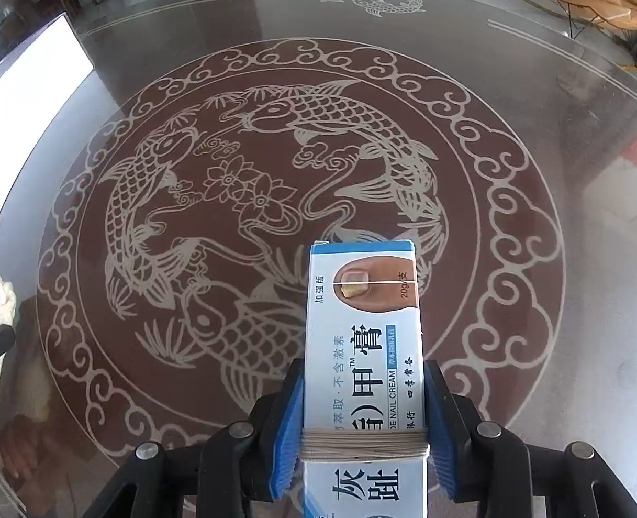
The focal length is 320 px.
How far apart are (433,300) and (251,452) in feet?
0.323

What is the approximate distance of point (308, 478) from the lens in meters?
0.085

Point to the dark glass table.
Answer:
(591, 293)

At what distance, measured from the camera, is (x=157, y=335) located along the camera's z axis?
0.140 meters

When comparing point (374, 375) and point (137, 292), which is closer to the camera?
point (374, 375)

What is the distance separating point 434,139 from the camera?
0.166 metres

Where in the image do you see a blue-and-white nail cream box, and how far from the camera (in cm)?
(365, 387), 9.7 cm

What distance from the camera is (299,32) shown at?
224 millimetres

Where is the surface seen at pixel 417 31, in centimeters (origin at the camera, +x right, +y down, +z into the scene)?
(7.6, -19.7, 21.5)

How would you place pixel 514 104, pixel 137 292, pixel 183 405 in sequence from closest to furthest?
1. pixel 183 405
2. pixel 137 292
3. pixel 514 104

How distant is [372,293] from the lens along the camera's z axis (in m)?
0.112

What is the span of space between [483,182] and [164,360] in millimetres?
186

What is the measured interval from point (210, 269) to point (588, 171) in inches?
9.33

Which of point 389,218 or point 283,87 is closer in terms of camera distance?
point 389,218

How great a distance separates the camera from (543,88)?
0.600 feet

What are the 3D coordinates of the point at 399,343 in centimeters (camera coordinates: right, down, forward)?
(2.7, 2.8, 10.2)

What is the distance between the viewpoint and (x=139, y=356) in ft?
0.451

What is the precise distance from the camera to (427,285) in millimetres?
136

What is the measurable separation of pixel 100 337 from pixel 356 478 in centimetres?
14.8
